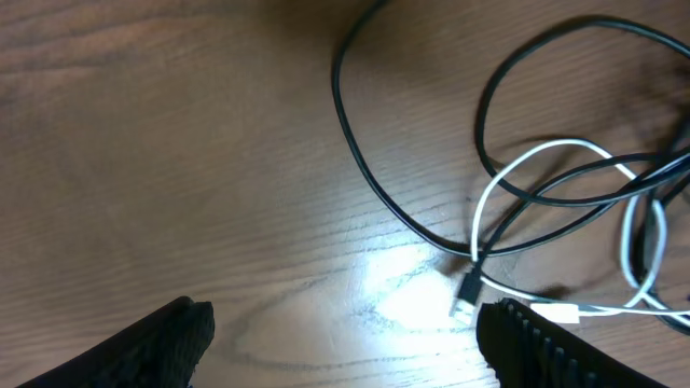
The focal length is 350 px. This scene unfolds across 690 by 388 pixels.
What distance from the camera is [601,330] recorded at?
24.6cm

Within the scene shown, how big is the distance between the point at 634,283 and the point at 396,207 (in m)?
0.172

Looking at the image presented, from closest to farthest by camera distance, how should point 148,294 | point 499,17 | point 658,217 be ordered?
point 499,17 < point 658,217 < point 148,294

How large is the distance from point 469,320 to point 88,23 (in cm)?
31.9

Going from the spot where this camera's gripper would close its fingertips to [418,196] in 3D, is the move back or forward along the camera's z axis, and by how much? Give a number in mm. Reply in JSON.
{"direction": "forward", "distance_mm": 135}

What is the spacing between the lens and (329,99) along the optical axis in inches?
8.63

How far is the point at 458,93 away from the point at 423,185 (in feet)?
0.201

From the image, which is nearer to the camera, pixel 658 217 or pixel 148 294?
pixel 658 217

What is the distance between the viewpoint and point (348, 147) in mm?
225

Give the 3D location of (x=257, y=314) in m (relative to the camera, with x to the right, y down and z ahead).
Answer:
(-0.067, 0.088, 0.257)

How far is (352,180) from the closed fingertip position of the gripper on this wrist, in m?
0.142

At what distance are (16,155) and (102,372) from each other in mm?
262

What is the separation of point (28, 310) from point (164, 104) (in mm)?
199

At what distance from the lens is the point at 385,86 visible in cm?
21.6

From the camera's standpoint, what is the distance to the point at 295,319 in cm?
25.7

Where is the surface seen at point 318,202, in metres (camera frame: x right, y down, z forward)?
(-0.019, 0.005, 0.235)

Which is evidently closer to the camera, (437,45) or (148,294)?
(437,45)

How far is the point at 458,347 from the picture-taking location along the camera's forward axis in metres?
0.255

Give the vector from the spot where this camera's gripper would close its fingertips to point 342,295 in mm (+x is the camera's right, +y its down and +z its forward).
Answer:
(-3, 39, 155)

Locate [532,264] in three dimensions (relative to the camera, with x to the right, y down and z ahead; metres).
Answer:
(0.126, 0.048, 0.237)

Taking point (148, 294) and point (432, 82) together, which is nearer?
point (432, 82)

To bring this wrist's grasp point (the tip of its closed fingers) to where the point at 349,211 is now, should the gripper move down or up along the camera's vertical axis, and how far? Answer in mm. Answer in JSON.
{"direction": "up", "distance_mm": 22}

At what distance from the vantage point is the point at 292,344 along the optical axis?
10.30 inches

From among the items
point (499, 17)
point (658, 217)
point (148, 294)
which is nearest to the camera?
point (499, 17)

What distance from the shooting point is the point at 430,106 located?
217 millimetres

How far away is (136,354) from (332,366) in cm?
22.0

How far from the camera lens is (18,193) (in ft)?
0.802
